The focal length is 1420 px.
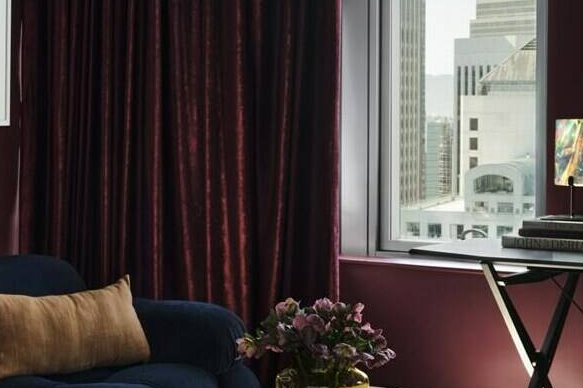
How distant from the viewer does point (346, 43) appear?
5.37 meters

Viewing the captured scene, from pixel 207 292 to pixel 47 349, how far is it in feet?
3.93

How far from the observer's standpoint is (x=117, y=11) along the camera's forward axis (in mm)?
5370

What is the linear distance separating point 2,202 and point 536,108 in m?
2.01

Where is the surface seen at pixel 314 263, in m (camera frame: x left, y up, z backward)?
(-0.08, -0.26, -5.23)

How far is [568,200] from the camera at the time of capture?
4981mm

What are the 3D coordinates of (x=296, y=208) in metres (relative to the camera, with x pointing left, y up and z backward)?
(-0.02, -0.05, -5.27)

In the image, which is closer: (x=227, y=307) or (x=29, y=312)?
(x=29, y=312)

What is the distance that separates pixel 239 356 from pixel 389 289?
1.22 meters

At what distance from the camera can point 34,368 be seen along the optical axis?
418 cm

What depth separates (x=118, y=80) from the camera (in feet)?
17.7

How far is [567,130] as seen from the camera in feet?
15.4

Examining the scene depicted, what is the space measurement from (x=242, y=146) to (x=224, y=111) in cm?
16

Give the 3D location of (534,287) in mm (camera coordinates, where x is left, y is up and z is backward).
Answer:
(-866, -334, -5103)

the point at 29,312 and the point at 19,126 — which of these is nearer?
the point at 29,312

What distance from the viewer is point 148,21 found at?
5.34 metres

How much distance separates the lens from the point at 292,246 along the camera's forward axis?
5259mm

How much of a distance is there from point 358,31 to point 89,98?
1053 millimetres

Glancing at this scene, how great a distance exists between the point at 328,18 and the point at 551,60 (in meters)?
0.81

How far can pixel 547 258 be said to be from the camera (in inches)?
169

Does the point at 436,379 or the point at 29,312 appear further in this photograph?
the point at 436,379
